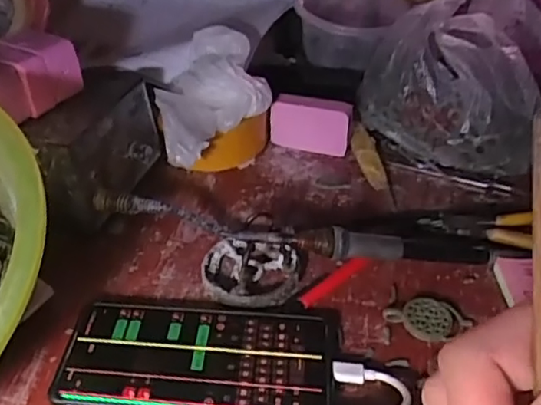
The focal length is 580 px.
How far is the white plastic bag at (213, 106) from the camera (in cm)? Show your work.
Endpoints: (205, 28), (205, 163)
Actual span ≈ 11.4 cm
Span in pixels = 163 − 28 = 135 px
Depth = focal length × actual span / span in pixels = 580 × 11.4 / 135 = 49.0 cm
